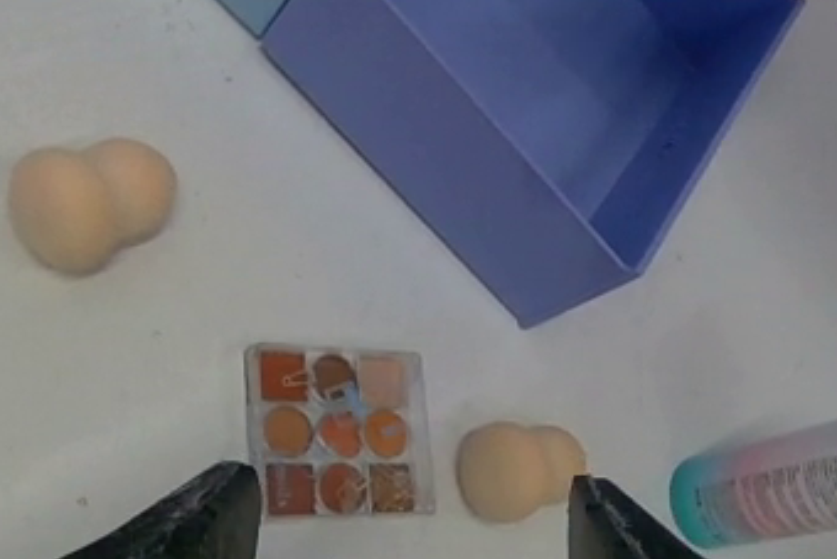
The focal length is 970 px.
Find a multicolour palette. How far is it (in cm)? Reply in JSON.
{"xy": [338, 427], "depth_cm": 36.4}
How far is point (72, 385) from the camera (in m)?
0.321
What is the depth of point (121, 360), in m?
0.332
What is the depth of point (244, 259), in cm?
36.8
